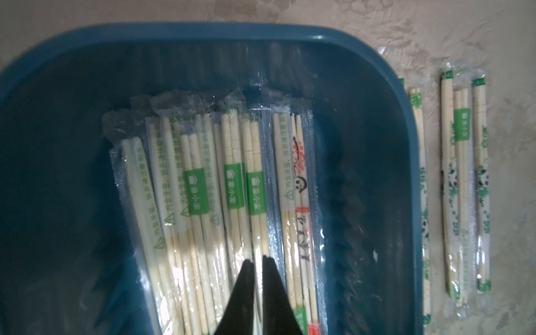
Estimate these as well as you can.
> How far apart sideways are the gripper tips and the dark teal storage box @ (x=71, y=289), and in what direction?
Should be 3.3 in left.
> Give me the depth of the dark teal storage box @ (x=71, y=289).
Approximately 3.3 in.
